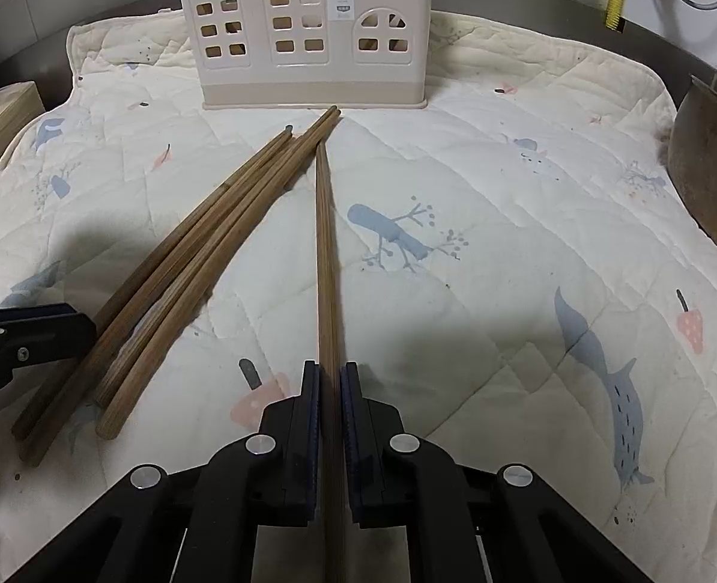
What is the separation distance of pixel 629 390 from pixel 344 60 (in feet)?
0.882

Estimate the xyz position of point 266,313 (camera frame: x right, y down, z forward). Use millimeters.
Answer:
(-37, 9, 146)

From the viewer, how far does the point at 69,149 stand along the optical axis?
24.8 centimetres

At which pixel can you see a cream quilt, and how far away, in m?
[475, 328], 0.142 m

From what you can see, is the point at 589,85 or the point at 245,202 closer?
the point at 245,202

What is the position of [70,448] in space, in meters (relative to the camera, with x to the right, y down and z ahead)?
(-0.111, 0.063, 0.102)

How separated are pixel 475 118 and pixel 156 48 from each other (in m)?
0.351

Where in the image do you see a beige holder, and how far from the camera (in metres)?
[308, 33], 0.217 metres

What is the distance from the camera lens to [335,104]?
0.262 metres

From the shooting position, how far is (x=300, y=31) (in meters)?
0.216

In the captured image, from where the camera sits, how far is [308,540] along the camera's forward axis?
93 millimetres

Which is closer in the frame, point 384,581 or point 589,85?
point 384,581

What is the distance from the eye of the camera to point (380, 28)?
21.4cm

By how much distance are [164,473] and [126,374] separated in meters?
0.081

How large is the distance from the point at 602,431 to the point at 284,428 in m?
0.117

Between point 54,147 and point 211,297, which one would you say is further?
point 54,147

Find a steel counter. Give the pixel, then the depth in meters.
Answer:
[552,0], 0.250 meters

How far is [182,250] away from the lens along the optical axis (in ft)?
0.526

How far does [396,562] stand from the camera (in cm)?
8.9

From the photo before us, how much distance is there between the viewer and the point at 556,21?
266 mm
